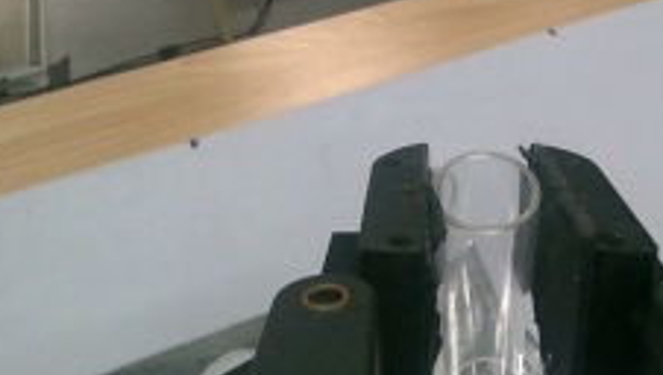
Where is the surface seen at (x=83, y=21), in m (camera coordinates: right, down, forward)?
(-0.649, -0.440, 1.785)

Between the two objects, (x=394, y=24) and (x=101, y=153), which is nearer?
(x=101, y=153)

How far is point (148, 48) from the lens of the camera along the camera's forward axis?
5.417 feet

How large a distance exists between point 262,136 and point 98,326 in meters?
0.112

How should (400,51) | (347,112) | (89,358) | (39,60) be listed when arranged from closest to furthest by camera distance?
1. (89,358)
2. (347,112)
3. (400,51)
4. (39,60)

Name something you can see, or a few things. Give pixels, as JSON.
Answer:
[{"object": "clear tube", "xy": [482, 265]}]

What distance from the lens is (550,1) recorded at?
0.403m

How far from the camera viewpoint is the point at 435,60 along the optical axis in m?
0.368

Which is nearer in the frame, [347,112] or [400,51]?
[347,112]

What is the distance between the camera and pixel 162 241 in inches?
10.49

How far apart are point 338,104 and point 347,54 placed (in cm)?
7.6

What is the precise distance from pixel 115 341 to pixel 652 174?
0.225 metres

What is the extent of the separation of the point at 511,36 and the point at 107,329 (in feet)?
0.906

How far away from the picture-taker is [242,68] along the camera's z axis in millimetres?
382

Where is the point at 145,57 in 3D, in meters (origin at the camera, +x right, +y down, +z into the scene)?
(-0.448, -0.320, 1.628)

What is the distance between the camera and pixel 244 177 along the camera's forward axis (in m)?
0.287

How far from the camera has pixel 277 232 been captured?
0.263 meters

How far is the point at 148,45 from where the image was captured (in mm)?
1666
